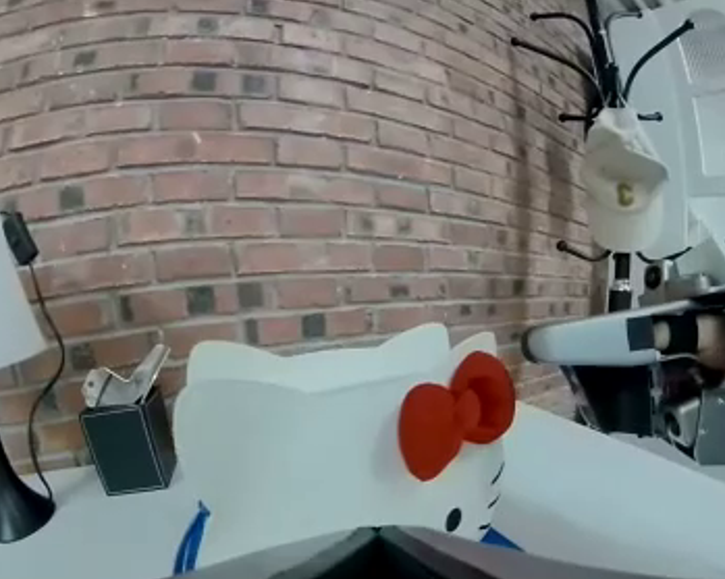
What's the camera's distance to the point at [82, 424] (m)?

0.283 m

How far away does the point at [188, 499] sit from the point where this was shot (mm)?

297 mm

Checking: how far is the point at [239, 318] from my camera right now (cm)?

49.0 cm

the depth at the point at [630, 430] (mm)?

149 mm

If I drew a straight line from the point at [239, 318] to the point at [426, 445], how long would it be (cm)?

41.4 cm

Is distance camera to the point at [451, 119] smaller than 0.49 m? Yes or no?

no

